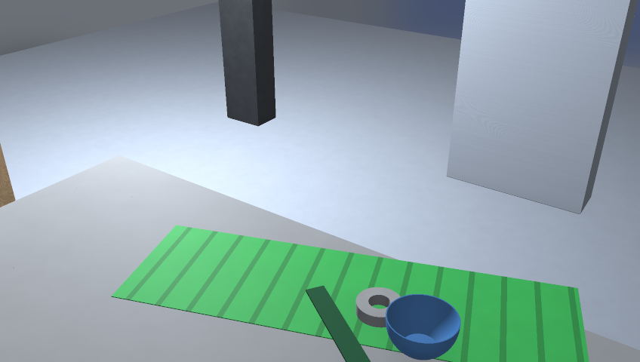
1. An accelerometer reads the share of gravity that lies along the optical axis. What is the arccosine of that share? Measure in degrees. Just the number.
62
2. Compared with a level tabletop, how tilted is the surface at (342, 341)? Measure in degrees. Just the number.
0
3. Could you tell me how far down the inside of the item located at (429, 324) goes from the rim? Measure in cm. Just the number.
5.0
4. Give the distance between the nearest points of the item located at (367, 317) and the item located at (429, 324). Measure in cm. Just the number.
1.3
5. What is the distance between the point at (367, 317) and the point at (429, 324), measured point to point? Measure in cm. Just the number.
8.7
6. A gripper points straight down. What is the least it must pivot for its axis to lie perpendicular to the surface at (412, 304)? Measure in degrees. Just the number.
80
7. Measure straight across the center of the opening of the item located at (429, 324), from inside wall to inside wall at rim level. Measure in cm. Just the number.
9.5
